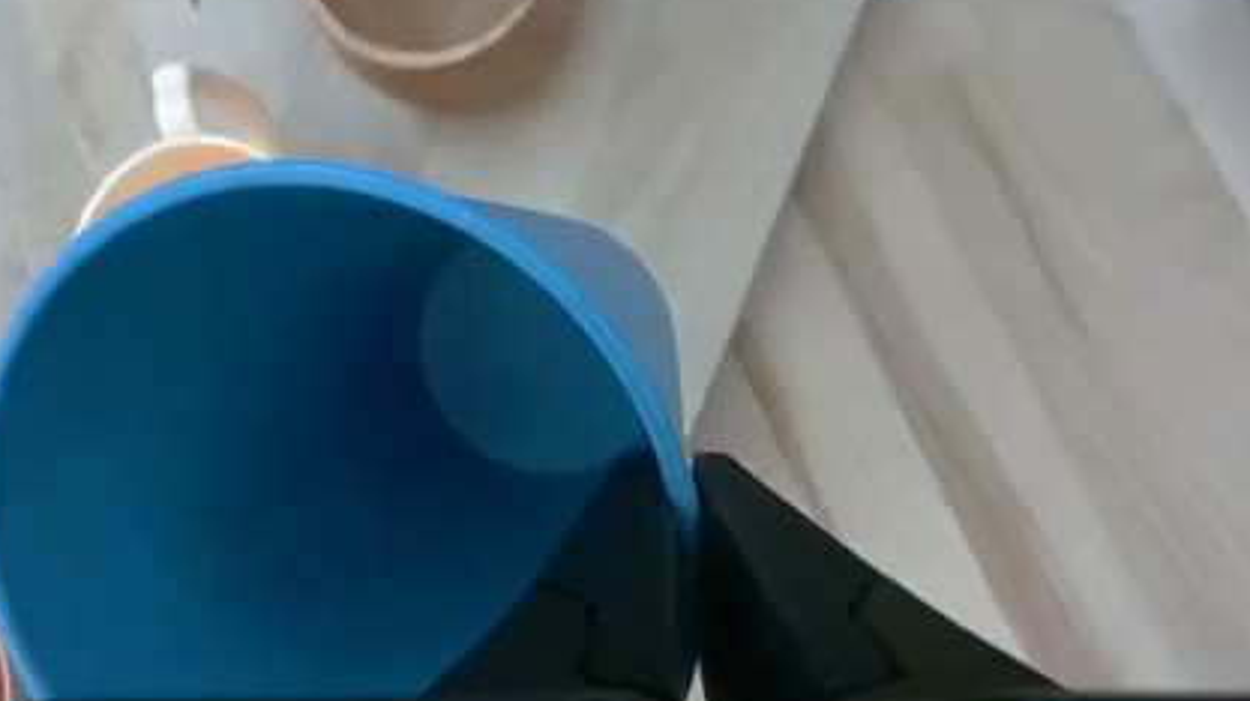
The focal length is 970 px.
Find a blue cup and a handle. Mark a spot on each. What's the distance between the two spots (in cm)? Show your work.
Blue cup: pixel (334, 369), depth ≈ 15.9 cm
Handle: pixel (187, 85), depth ≈ 30.3 cm
Difference in the image plane ≈ 11.9 cm
Depth difference = 30.3 − 15.9 = 14.4 cm
Distance = √(difference in the image plane² + depth difference²) = √(11.9² + 14.4²) = 18.7 cm
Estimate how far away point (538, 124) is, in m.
0.36
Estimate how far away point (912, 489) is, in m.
0.36
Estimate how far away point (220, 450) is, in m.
0.14
